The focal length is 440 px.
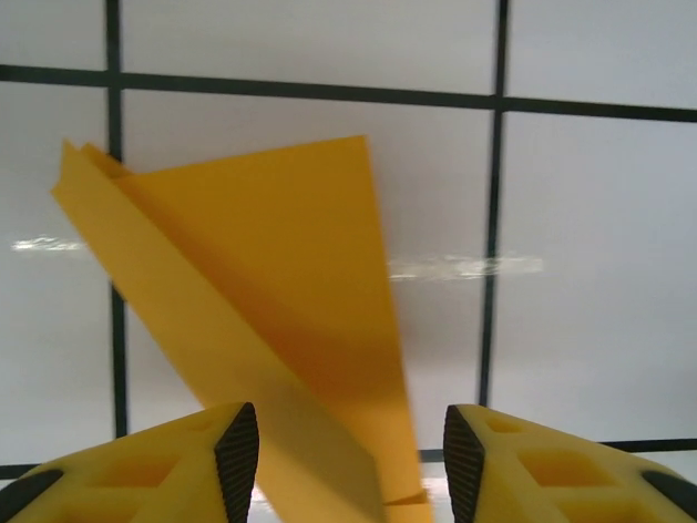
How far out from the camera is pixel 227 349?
0.362ft

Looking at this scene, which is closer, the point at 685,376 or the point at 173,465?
the point at 173,465

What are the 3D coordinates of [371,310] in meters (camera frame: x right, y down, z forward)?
(0.006, 0.013, 0.118)

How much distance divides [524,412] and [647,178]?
0.253 ft

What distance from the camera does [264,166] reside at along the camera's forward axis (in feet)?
0.37

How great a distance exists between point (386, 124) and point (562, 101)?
0.166ft

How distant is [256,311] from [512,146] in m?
0.08

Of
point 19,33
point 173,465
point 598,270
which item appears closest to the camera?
point 173,465

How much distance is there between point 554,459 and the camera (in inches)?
2.78

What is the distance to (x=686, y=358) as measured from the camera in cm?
13.4

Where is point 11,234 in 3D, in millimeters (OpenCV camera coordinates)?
(-84, -7, 107)

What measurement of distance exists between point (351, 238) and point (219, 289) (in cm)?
3.6

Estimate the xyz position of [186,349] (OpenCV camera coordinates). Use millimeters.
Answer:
(-42, 23, 112)

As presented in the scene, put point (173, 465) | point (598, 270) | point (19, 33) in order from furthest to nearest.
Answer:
point (598, 270) → point (19, 33) → point (173, 465)

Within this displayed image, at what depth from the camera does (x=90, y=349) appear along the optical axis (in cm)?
11.2

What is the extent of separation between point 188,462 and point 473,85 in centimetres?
11.1

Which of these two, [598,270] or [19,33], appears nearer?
[19,33]

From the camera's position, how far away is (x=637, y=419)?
0.13m

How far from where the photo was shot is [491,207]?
0.400 feet

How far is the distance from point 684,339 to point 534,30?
102 mm

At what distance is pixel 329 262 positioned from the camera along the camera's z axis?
4.54 inches

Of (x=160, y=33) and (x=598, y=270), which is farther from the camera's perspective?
(x=598, y=270)

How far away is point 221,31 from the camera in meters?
0.11
